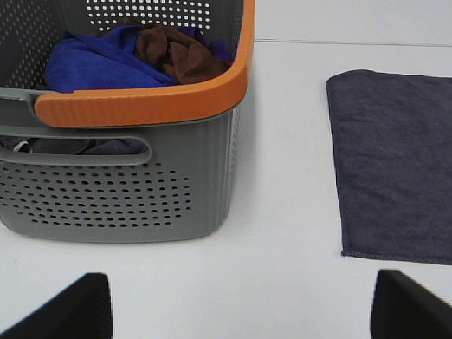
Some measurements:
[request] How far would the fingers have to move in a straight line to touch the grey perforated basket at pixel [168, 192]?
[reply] Approximately 10.1in
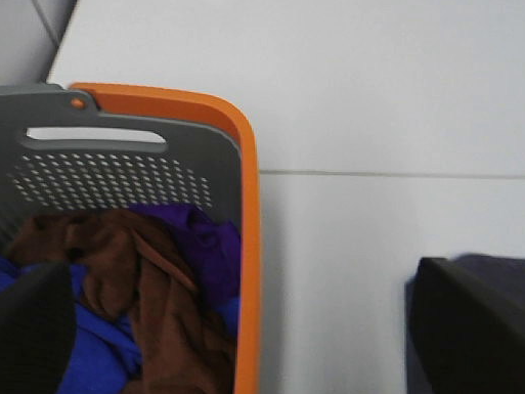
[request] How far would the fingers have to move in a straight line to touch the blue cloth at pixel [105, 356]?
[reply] Approximately 11.8in
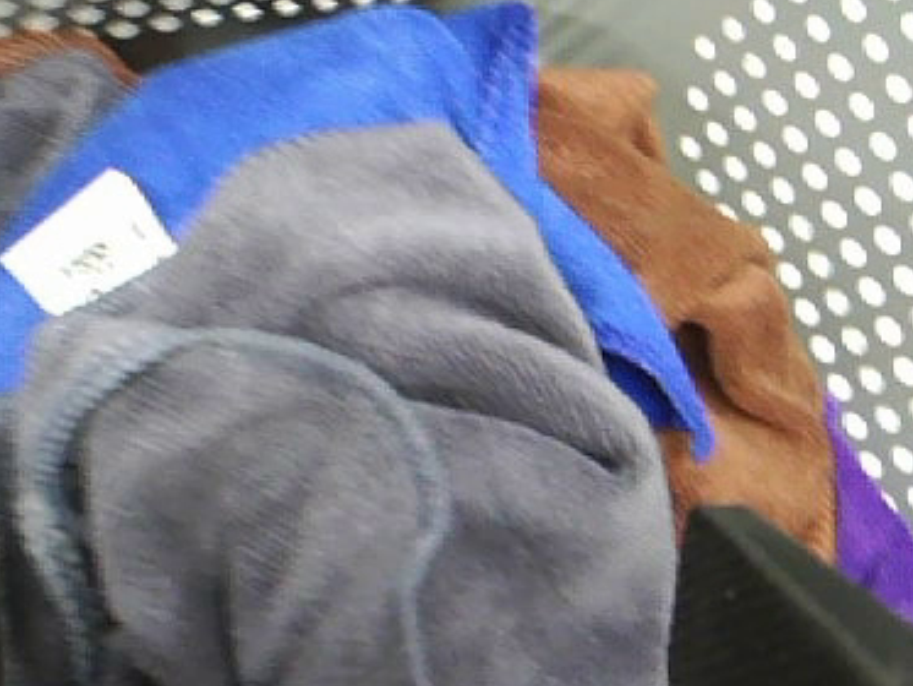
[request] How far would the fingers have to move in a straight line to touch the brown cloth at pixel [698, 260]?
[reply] Approximately 6.1in
